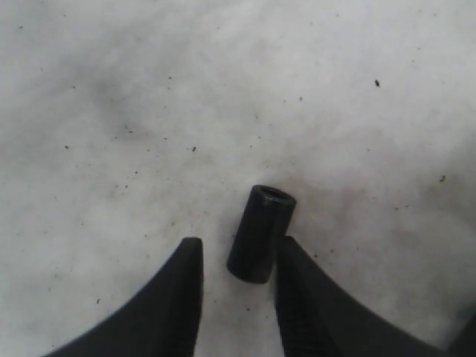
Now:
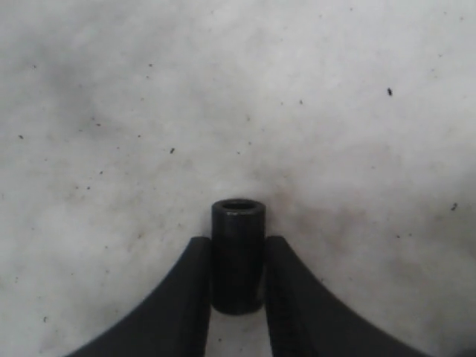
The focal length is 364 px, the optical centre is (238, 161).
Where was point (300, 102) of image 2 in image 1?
[300, 98]
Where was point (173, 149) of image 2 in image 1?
[195, 147]
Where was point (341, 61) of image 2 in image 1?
[333, 60]
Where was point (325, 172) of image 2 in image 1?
[327, 157]
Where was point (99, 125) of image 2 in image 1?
[131, 132]
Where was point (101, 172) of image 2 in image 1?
[136, 172]
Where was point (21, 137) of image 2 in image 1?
[66, 147]
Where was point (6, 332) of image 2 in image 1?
[64, 315]
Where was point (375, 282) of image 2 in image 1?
[379, 250]
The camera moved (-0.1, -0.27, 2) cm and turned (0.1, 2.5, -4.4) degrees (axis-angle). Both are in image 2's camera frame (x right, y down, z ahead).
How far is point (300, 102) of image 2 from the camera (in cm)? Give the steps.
Match in image 1: (300, 98)
Lens distortion: small
With the camera's turn undone = (300, 98) rotated by (-0.1, -2.5, 4.4) degrees = (288, 103)
Parallax in x = 288 - 300 = -12 px
Pixels from centre = 288 - 238 = 50 px
Depth = (focal length * move right - pixels from centre * move ahead) / parallax = (364 * (-0.1) - 50 * 2) / (-12) = (-36.4 - 100) / (-12) = -136.4 / (-12) = 11.4 cm
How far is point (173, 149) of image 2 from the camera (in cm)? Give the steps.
Match in image 1: (195, 147)
Lens distortion: small
With the camera's turn undone = (195, 147) rotated by (-0.1, -2.5, 4.4) degrees = (180, 144)
Parallax in x = 180 - 173 = 7 px, too small to triangulate
Depth ≈ 12.6 cm
